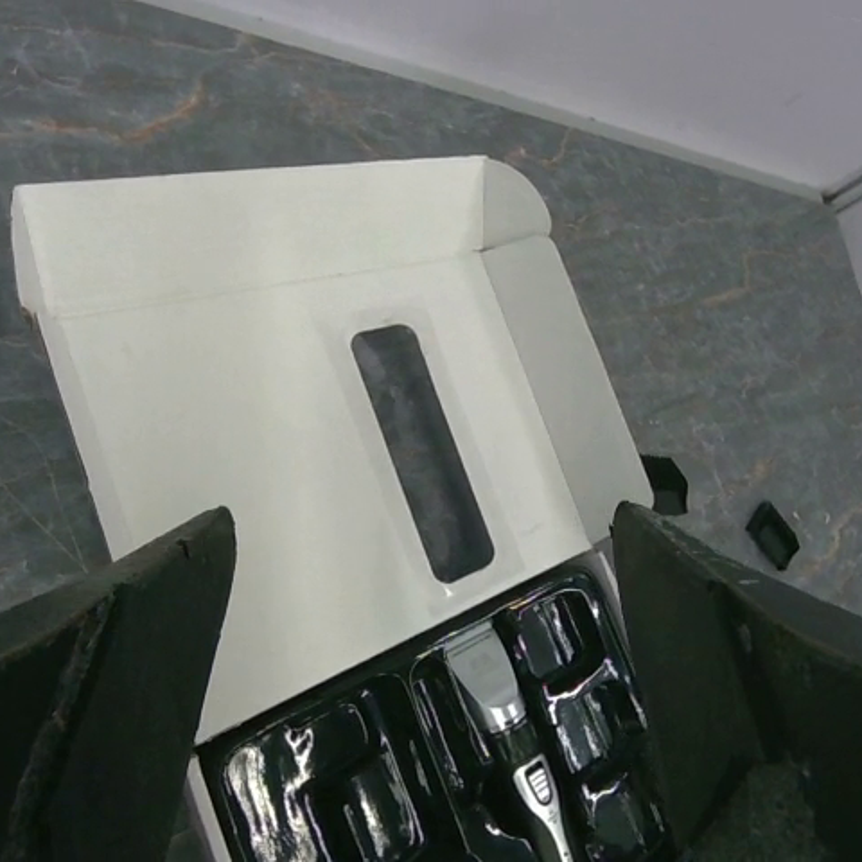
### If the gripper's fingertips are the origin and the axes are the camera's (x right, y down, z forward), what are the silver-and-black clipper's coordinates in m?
(0.030, 0.113, 0.262)

